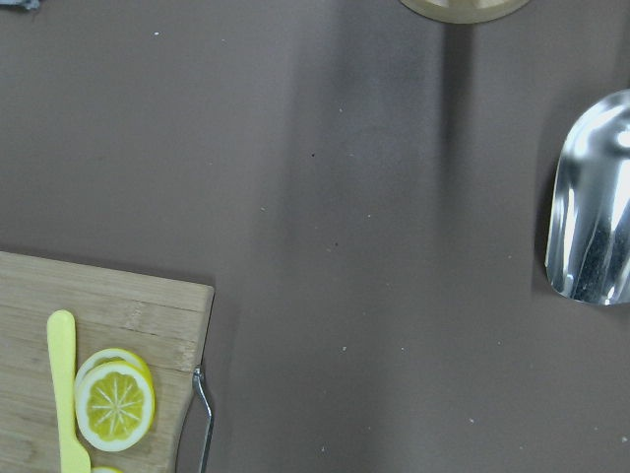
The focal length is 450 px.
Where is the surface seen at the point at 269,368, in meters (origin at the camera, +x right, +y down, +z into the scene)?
(-0.036, 0.102, 0.350)

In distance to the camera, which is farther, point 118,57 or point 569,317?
point 118,57

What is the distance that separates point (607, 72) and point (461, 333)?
0.237 meters

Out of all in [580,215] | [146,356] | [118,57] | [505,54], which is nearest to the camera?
[580,215]

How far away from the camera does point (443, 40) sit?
0.378 metres

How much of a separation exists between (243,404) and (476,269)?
0.205 meters

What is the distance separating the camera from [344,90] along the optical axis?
38.0cm

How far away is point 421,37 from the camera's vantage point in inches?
14.99

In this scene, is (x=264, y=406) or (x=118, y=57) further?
(x=118, y=57)

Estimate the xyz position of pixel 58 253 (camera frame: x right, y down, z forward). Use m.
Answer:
(-0.217, 0.016, 0.383)

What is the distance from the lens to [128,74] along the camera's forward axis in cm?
40.5

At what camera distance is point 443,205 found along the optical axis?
1.167 ft

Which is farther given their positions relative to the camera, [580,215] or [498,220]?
[498,220]

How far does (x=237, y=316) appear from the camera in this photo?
35.9 cm

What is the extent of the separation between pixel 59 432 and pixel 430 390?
10.75 inches

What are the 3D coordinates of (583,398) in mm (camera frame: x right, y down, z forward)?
(190, 116, 323)

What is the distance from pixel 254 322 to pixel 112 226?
0.147 metres

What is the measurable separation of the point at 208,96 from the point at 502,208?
26.0cm

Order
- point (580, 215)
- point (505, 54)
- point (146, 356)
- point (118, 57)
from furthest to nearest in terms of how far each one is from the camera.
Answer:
1. point (118, 57)
2. point (505, 54)
3. point (146, 356)
4. point (580, 215)

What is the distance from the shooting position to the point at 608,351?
32.6cm

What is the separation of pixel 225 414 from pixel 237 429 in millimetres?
14

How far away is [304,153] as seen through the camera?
0.375 meters

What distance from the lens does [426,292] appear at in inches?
13.64
